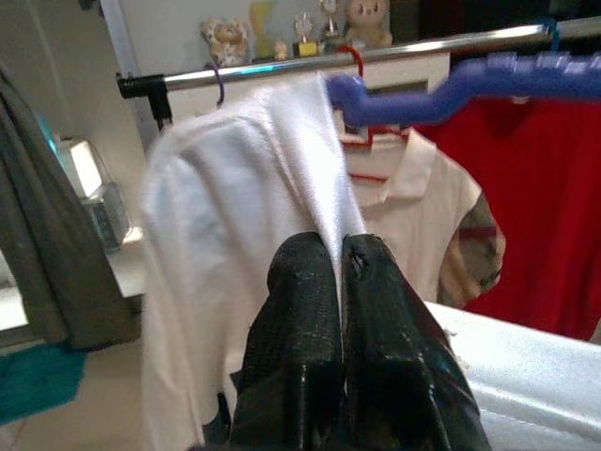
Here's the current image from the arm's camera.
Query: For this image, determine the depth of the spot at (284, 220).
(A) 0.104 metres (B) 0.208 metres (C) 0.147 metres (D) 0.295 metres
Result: A
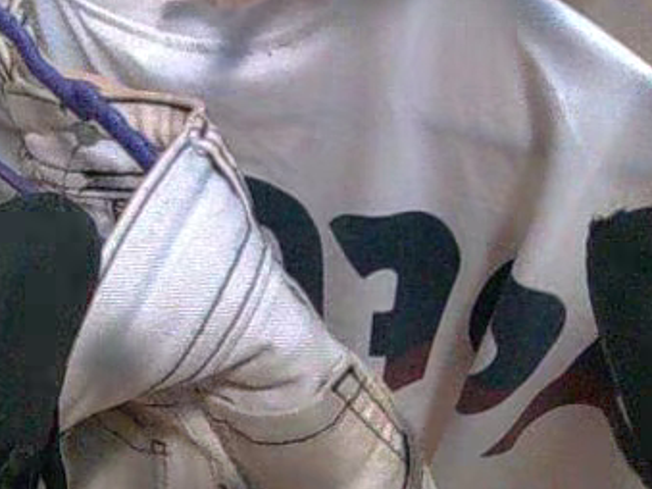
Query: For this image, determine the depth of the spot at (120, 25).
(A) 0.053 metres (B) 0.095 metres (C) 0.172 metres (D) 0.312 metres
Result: D
